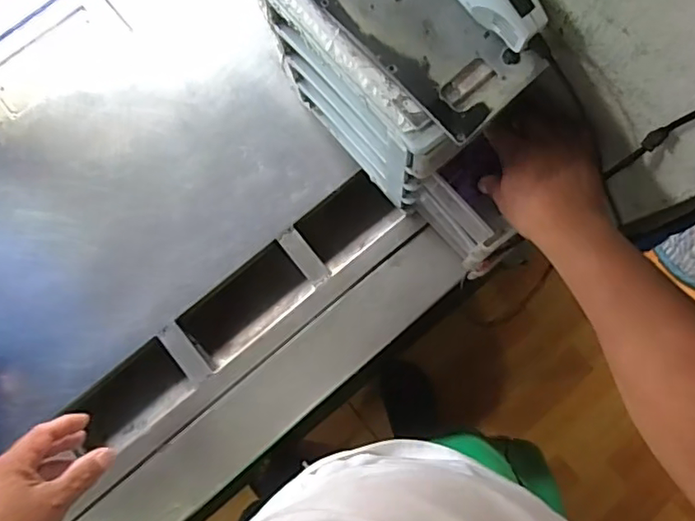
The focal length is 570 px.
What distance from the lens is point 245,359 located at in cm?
67.5

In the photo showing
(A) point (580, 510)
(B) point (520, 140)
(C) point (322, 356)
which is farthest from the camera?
(A) point (580, 510)

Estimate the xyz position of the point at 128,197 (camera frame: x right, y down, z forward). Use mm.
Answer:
(-253, -78, 703)

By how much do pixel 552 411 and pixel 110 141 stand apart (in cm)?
93.1

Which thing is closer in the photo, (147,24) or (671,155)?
(671,155)

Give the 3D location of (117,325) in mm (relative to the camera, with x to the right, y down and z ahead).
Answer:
(-259, 72, 698)

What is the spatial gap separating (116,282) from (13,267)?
0.397 feet

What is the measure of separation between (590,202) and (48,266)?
2.002 ft

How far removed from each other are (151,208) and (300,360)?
25.2 cm

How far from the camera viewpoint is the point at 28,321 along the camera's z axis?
2.325 feet

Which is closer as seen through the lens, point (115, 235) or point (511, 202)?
point (511, 202)

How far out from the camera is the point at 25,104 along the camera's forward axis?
0.712m

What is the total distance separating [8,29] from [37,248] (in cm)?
27.7

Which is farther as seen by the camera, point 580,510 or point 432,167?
point 580,510

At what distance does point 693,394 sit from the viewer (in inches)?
12.09

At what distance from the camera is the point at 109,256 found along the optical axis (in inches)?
27.68

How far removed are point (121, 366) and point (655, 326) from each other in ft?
1.859

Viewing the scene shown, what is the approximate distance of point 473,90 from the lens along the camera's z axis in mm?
428

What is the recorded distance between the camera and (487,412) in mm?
1171

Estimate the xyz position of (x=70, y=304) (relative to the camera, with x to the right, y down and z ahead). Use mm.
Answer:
(-314, 48, 707)

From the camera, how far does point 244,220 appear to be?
0.682m

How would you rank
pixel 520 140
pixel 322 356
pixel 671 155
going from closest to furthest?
pixel 671 155 → pixel 520 140 → pixel 322 356

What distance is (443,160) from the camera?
1.579 feet
